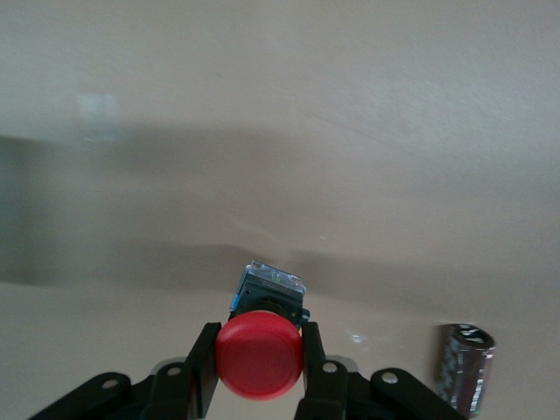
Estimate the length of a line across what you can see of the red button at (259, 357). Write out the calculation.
Physical size ~ 3.7 cm
Edge pixels: (259, 311), (259, 399)
Size in pixels = 399 - 311 = 88 px
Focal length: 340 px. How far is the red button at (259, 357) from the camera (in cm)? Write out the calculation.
Distance = focal length * physical size / size in pixels = 340 * 3.7 / 88 = 14.3 cm
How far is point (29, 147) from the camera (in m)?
0.234
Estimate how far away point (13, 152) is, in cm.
23.6
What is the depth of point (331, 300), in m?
0.260
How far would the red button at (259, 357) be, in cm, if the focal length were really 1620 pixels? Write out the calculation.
Distance = focal length * physical size / size in pixels = 1620 * 3.7 / 88 = 68.1 cm
